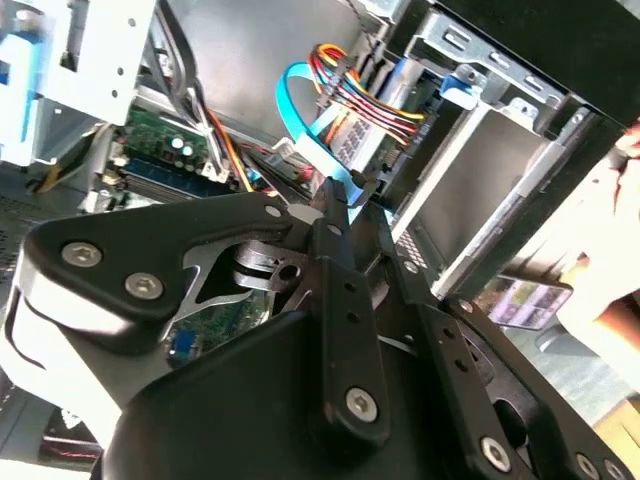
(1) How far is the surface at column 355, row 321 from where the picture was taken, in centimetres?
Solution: 8.3 centimetres.
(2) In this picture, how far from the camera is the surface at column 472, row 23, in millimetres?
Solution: 158 millimetres.
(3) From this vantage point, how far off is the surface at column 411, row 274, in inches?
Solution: 4.7 inches.
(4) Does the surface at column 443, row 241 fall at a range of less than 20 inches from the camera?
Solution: Yes.
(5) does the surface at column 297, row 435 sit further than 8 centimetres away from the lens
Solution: No.
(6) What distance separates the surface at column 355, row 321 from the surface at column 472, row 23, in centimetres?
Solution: 13.9 centimetres.
